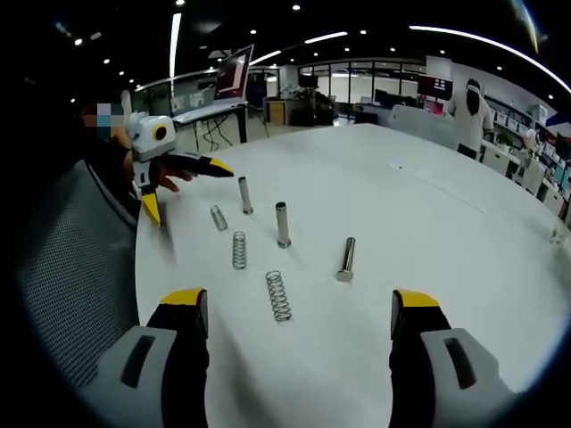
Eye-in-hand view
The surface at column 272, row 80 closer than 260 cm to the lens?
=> nope
